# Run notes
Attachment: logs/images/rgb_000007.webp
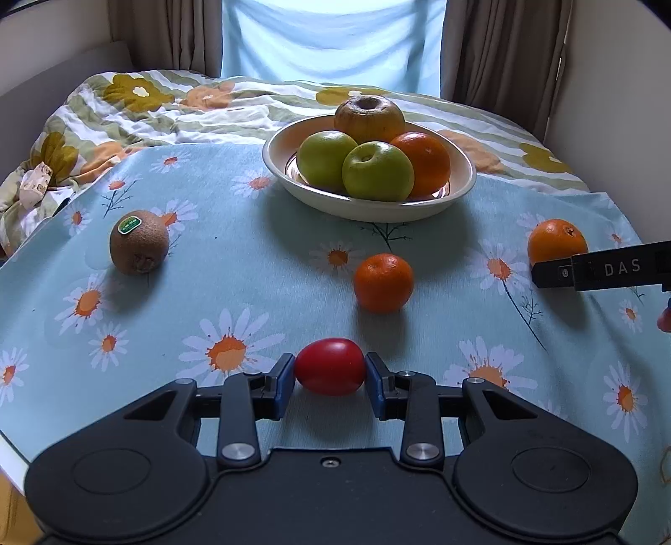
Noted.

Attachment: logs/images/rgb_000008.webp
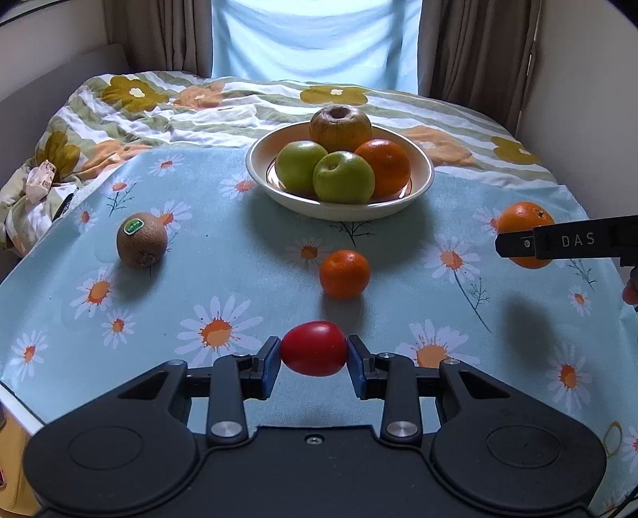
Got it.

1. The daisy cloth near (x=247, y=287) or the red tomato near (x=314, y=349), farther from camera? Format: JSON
{"value": "daisy cloth"}
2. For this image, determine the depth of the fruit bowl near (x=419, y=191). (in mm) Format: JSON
{"value_mm": 251}
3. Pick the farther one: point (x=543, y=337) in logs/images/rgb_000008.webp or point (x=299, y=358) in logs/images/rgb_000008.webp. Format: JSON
{"value": "point (x=543, y=337) in logs/images/rgb_000008.webp"}
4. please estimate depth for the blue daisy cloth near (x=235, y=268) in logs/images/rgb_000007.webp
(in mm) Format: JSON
{"value_mm": 213}
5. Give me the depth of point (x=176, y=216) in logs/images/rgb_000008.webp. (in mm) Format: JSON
{"value_mm": 281}
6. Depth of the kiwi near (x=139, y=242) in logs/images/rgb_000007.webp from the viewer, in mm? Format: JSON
{"value_mm": 187}
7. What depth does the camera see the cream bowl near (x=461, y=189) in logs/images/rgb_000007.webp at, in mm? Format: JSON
{"value_mm": 225}
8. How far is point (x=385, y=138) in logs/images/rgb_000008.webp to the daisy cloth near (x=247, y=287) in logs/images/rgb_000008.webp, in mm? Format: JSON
{"value_mm": 258}
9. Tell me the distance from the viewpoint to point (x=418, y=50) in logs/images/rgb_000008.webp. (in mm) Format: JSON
{"value_mm": 1057}
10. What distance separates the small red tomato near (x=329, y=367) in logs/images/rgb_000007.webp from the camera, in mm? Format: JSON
{"value_mm": 135}
